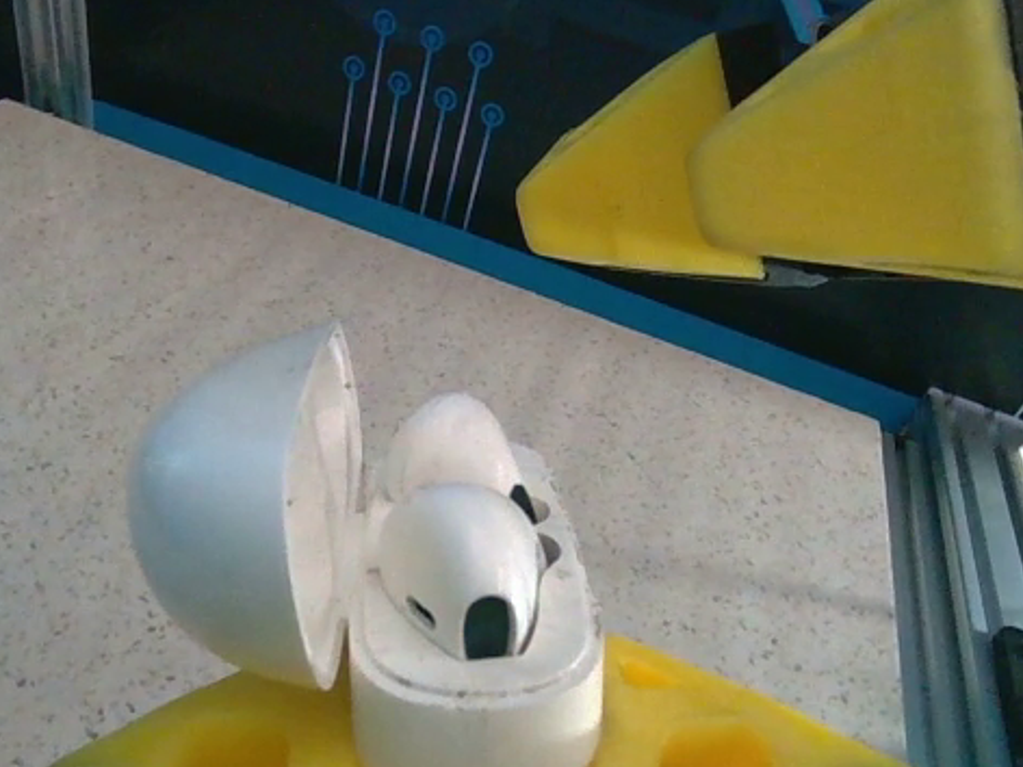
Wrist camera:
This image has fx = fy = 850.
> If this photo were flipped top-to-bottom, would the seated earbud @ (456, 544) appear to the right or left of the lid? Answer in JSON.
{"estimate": "right"}
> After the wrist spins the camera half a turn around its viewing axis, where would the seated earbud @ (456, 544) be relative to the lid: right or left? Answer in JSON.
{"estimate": "left"}
